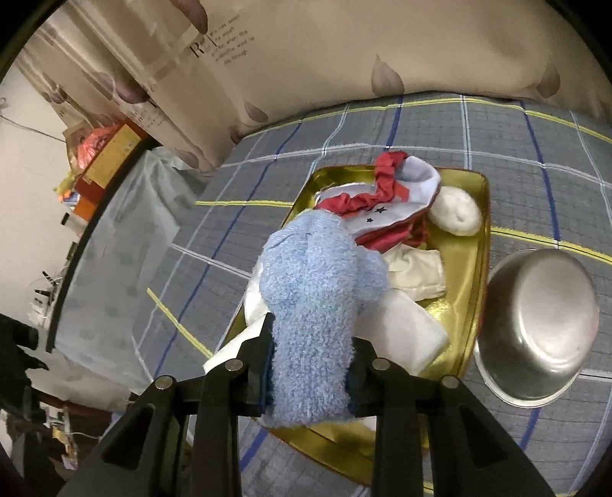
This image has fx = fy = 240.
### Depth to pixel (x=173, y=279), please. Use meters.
0.374 m

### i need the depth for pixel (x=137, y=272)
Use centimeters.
71.9 cm

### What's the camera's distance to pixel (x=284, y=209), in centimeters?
31.0 cm

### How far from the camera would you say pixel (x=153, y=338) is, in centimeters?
32.7 cm

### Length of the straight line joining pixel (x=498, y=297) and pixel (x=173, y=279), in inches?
17.7 in

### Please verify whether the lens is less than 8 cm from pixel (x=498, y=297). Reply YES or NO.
NO

